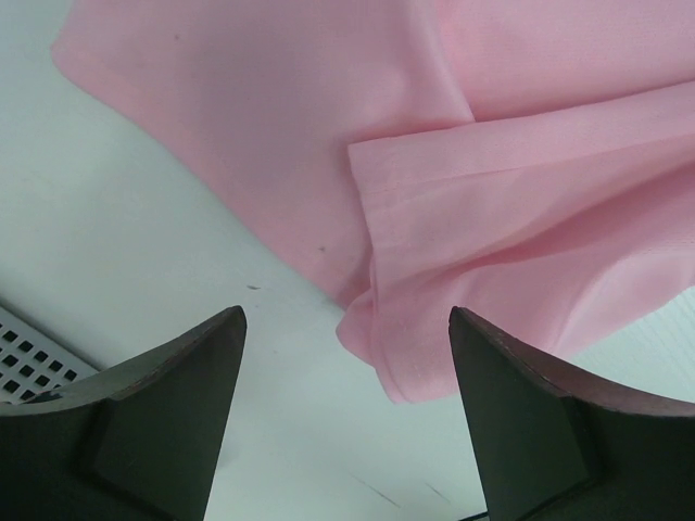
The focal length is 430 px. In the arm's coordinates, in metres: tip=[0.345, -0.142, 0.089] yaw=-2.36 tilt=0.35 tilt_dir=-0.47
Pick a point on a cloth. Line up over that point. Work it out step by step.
Cloth: at (485, 156)
Spot straight below the gripper: (363, 224)
Offset right in the image ≈ 0.054 m
Offset up in the image ≈ 0.037 m
Image right, in the arm's axes = (cos(yaw), sin(yaw)) = (cos(-2.36), sin(-2.36)) = (-0.710, -0.704)
Image up, in the arm's axes = (-sin(yaw), cos(yaw)) = (0.704, -0.710)
Move = offset right · image right + offset up · image up = 0.054 · (-0.710, -0.704) + 0.037 · (0.704, -0.710) = (-0.012, -0.064) m
Goal = tip + move = (0.345, -0.142) + (-0.012, -0.064) = (0.333, -0.206) m
Length of the move = √((-0.012)² + (-0.064)²) = 0.065 m
Lined up already (within 0.02 m)? 0.065 ≥ 0.02, so no
